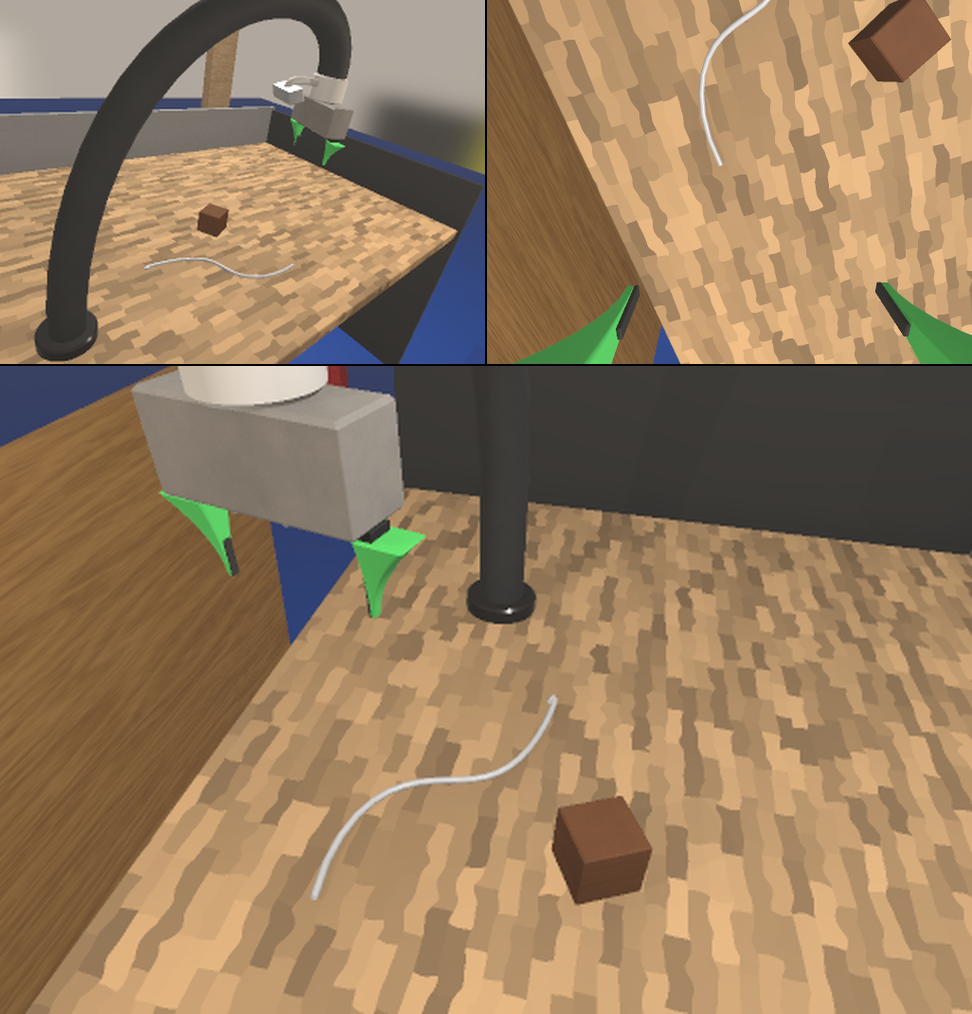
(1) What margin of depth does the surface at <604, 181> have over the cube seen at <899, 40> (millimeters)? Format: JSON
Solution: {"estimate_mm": 94}
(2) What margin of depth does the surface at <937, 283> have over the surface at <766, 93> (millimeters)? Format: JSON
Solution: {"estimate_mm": 95}
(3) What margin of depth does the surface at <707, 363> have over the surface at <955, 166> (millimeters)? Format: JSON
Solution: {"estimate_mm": 89}
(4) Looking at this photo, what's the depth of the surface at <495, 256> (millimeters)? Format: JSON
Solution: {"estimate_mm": 550}
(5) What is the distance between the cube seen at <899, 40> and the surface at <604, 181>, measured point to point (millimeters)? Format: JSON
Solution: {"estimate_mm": 364}
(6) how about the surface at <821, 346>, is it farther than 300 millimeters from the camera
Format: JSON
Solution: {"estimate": true}
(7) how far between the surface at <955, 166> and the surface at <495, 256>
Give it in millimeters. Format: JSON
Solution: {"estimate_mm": 731}
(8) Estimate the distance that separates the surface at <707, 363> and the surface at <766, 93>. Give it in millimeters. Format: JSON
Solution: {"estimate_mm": 420}
